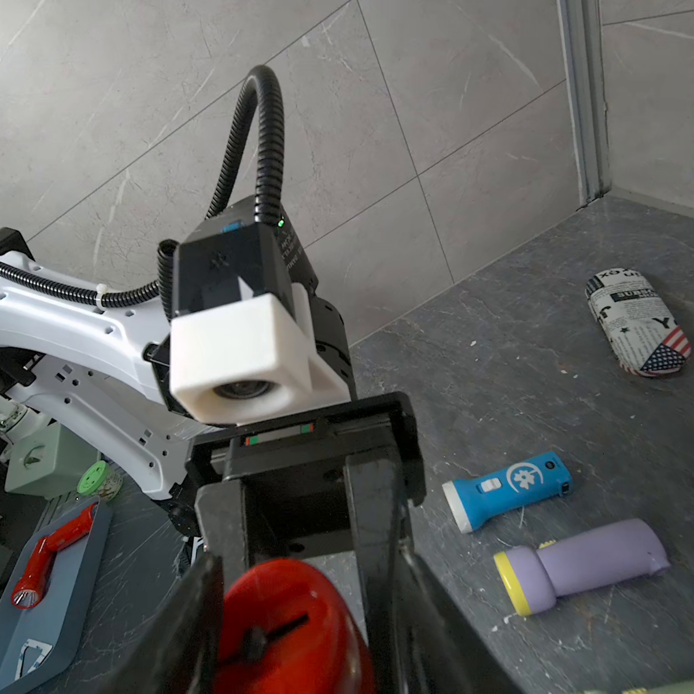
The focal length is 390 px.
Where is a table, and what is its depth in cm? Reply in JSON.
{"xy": [682, 481], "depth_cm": 34.1}
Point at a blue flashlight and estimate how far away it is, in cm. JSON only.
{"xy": [507, 489], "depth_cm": 38.0}
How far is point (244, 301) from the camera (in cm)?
9.8
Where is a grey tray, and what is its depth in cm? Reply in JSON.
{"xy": [74, 576], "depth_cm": 59.1}
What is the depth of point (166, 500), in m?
0.458
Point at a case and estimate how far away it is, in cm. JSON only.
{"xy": [639, 324], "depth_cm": 42.0}
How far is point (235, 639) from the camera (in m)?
0.066
